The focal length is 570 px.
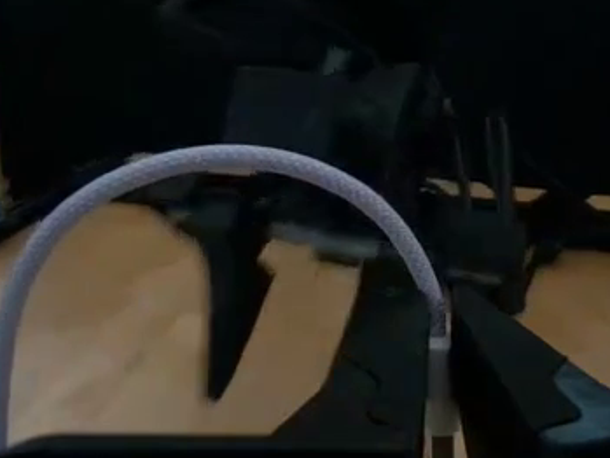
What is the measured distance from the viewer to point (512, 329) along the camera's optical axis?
0.081 m

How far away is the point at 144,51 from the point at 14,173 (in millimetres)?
479

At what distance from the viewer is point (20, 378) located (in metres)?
0.389

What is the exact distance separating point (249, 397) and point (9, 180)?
126.5cm

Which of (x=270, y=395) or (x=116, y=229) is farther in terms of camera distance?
(x=116, y=229)

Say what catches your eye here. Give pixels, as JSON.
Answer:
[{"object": "cable", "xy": [219, 165]}]

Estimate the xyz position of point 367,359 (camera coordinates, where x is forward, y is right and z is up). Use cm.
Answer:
(7.4, 0.8, -1.7)

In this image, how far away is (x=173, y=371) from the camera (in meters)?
0.391

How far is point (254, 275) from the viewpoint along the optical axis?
0.271 m

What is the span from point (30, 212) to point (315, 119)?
0.484 m

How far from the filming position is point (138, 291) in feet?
1.595

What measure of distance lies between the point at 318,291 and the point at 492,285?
0.261 m

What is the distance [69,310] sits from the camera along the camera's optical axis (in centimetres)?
46.1

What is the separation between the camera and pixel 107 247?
0.558 m

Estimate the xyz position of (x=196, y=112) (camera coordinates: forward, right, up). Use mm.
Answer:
(1187, -217, 238)

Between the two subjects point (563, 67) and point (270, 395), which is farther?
point (563, 67)

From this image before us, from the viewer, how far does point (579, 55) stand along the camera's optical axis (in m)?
0.904
